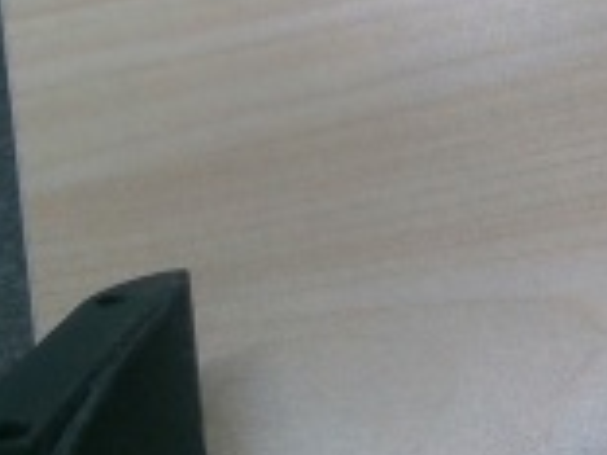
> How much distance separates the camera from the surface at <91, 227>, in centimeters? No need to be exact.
Roughly 13 centimeters from the viewpoint.
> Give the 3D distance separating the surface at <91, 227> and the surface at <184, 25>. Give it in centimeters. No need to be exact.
Around 4 centimeters.
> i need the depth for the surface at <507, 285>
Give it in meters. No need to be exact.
It's 0.11 meters away.
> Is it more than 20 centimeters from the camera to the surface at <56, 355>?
No
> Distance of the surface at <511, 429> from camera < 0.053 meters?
No
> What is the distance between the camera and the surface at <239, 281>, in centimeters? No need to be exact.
The camera is 12 centimeters from the surface at <239, 281>.
